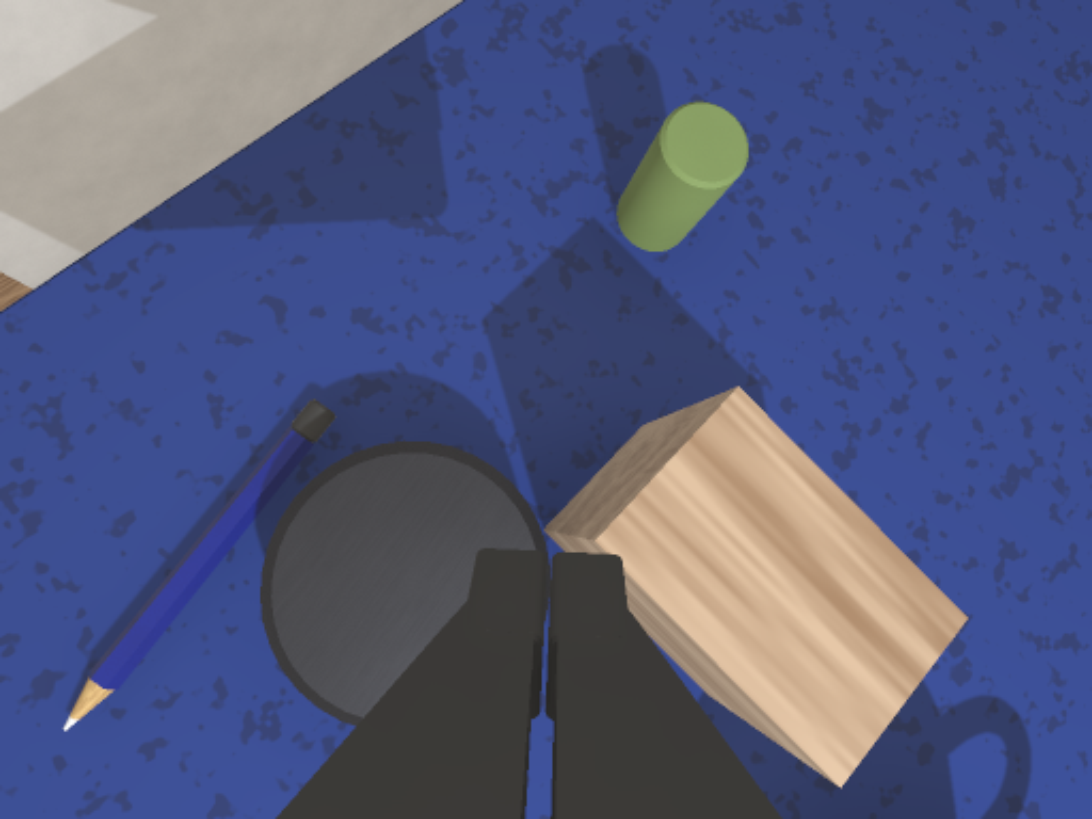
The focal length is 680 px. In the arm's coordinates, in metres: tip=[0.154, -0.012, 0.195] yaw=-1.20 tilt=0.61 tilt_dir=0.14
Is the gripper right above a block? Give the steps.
Block: pixel (764, 579)
Spot straight below the gripper: (493, 547)
Gap right in the image ≈ 0.062 m
Gap up in the image ≈ -0.003 m
Image right, in the arm's axes = (cos(yaw), sin(yaw)) = (cos(-1.20), sin(-1.20)) = (0.362, -0.932)
Image up, in the arm's axes = (-sin(yaw), cos(yaw)) = (0.932, 0.362)
Move = gap right × image right + gap up × image up = 0.062 × (0.362, -0.932) + (-0.003) × (0.932, 0.362) = (0.020, -0.059) m
New position = tip + move = (0.154, -0.012) + (0.020, -0.059) = (0.174, -0.071) m
Distance to move = √(0.020² + (-0.059)²) = 0.062 m
Lined up (within 0.02 m)? 0.062 ≥ 0.02, so no
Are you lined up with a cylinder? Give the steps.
Cylinder: pixel (681, 175)
Spot straight below the gripper: (493, 547)
Gap right in the image ≈ 0.049 m
Gap up in the image ≈ 0.115 m
Image right, in the arm's axes = (cos(yaw), sin(yaw)) = (cos(-1.20), sin(-1.20)) = (0.362, -0.932)
Image up, in the arm's axes = (-sin(yaw), cos(yaw)) = (0.932, 0.362)
Move = gap right × image right + gap up × image up = 0.049 × (0.362, -0.932) + 0.115 × (0.932, 0.362) = (0.125, -0.004) m
New position = tip + move = (0.154, -0.012) + (0.125, -0.004) = (0.279, -0.016) m
Distance to move = √(0.125² + (-0.004)²) = 0.125 m
Lined up (within 0.02 m)? 0.125 ≥ 0.02, so no
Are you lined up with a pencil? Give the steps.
Pencil: pixel (201, 559)
Spot straight below the gripper: (493, 547)
Gap right in the image ≈ -0.090 m
Gap up in the image ≈ -0.009 m
Image right, in the arm's axes = (cos(yaw), sin(yaw)) = (cos(-1.20), sin(-1.20)) = (0.362, -0.932)
Image up, in the arm's axes = (-sin(yaw), cos(yaw)) = (0.932, 0.362)
Move = gap right × image right + gap up × image up = -0.090 × (0.362, -0.932) + (-0.009) × (0.932, 0.362) = (-0.041, 0.081) m
New position = tip + move = (0.154, -0.012) + (-0.041, 0.081) = (0.113, 0.069) m
Distance to move = √((-0.041)² + 0.081²) = 0.091 m
Lined up (within 0.02 m)? 0.091 ≥ 0.02, so no
